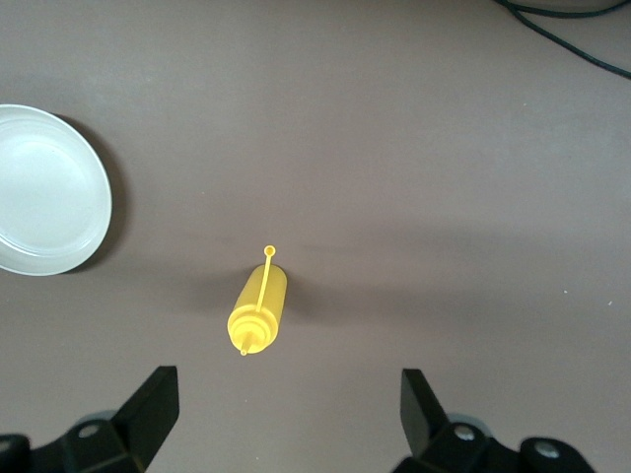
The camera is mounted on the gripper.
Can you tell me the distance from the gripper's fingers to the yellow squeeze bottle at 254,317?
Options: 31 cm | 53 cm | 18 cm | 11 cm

18 cm

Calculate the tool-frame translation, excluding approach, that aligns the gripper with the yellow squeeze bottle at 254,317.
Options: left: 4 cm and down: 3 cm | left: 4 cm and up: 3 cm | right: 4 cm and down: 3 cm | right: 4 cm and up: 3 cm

left: 4 cm and down: 3 cm

